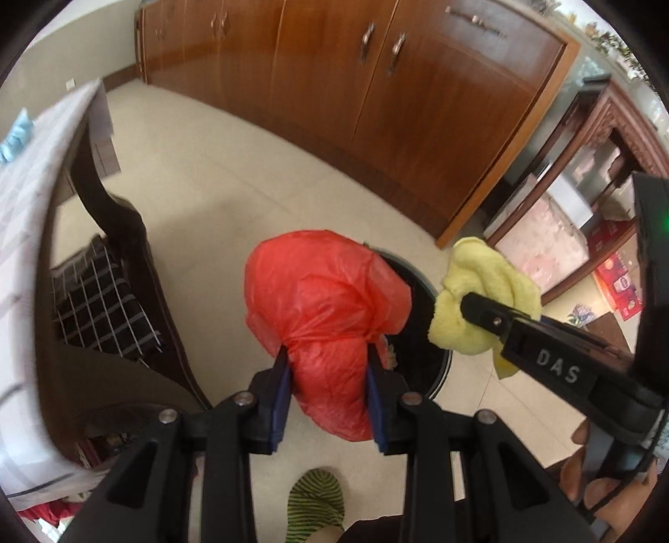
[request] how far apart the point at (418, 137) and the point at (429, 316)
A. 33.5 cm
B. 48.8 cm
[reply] B
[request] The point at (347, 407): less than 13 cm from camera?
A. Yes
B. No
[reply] A
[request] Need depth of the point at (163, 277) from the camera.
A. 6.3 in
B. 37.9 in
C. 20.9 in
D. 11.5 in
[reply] C
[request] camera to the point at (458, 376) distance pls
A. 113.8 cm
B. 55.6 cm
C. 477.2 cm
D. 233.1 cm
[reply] B
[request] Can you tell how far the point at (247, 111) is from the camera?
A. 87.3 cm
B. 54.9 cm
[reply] A
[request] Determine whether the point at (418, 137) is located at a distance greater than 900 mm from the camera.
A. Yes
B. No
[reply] B
